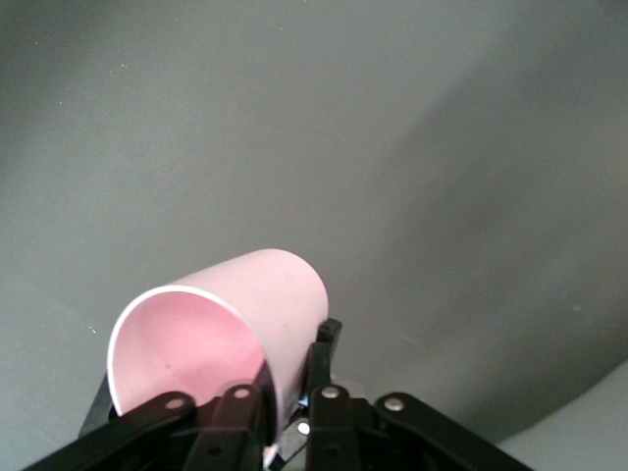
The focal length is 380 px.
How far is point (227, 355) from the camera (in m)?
0.18
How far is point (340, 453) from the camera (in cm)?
8.4
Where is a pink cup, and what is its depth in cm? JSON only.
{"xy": [197, 336], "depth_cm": 17.6}
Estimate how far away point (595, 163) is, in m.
0.54
